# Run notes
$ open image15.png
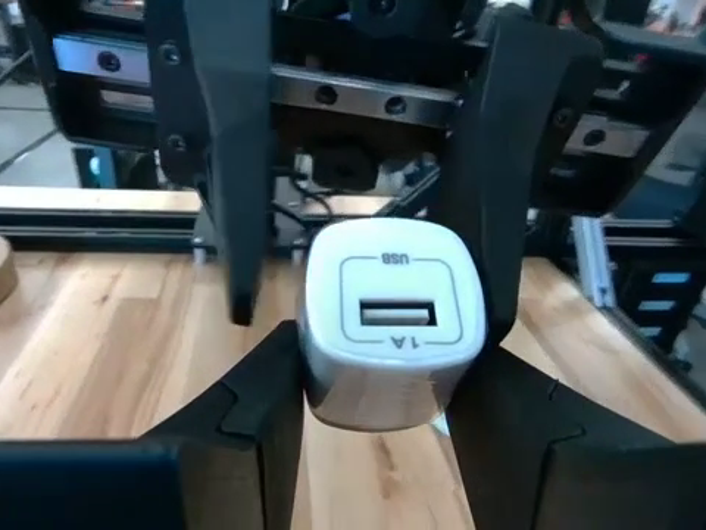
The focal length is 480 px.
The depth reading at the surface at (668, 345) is 70.1 centimeters.
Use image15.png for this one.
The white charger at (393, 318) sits 8.3 centimeters from the camera.
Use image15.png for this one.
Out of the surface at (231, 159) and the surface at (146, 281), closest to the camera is the surface at (231, 159).
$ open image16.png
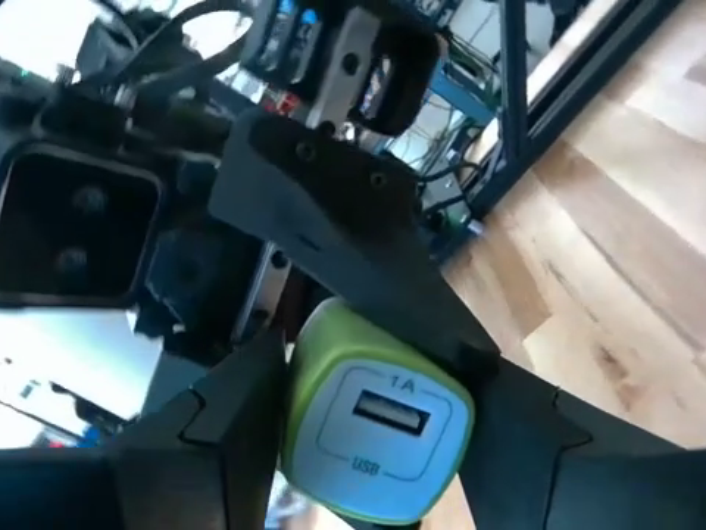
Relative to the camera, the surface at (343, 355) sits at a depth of 7.5 centimeters.
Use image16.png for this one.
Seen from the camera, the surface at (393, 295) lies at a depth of 9.0 centimeters.
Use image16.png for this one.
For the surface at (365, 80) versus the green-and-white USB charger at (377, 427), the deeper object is the surface at (365, 80).
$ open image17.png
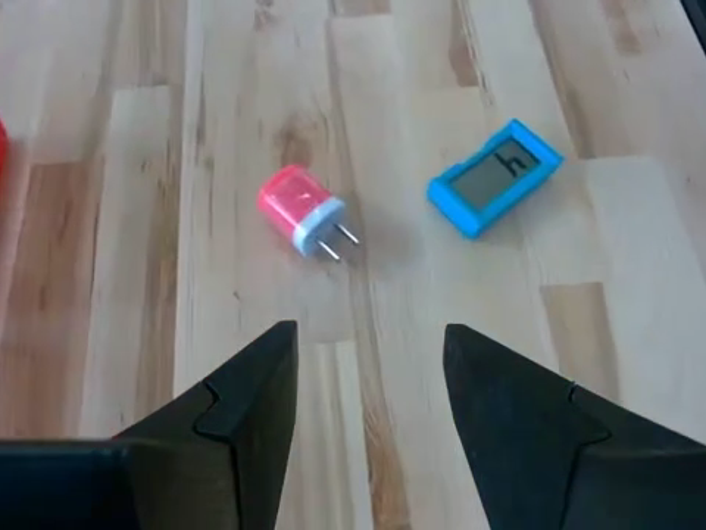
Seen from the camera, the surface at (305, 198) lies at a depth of 22.6 centimeters.
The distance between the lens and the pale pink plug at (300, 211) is 22.3 centimeters.
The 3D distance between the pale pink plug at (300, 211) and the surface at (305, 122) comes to 7.9 centimeters.
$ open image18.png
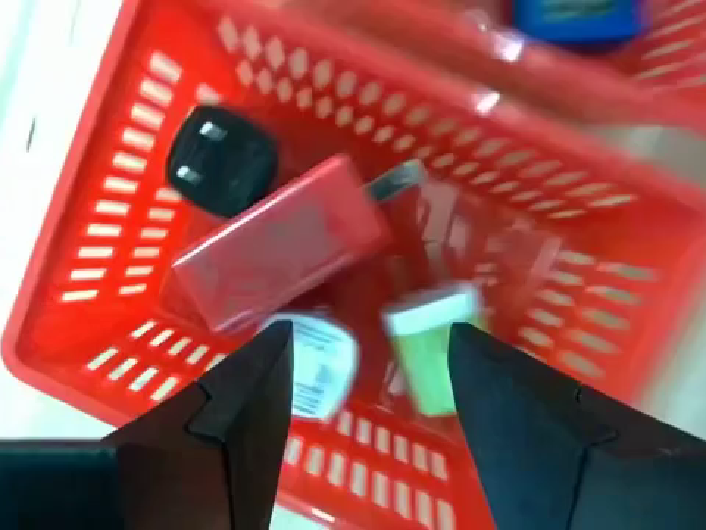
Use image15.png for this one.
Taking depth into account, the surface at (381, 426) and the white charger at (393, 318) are 2.8 centimeters apart.
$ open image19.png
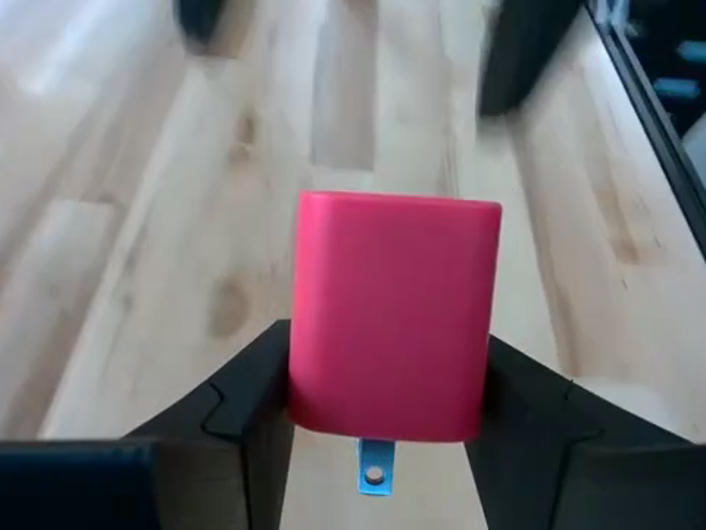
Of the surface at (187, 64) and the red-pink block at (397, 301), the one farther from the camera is the surface at (187, 64).
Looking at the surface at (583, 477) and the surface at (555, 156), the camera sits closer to the surface at (583, 477).
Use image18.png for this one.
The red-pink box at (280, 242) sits 12.1 centimeters from the camera.
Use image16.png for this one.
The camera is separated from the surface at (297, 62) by 13.7 centimeters.
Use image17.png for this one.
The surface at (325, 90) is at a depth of 28.6 centimeters.
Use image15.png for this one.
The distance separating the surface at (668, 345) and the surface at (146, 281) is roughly 70.6 centimeters.
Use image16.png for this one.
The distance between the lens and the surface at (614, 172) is 40.2 centimeters.
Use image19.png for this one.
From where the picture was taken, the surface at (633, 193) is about 29.8 centimeters away.
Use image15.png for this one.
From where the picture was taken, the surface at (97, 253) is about 52.2 centimeters away.
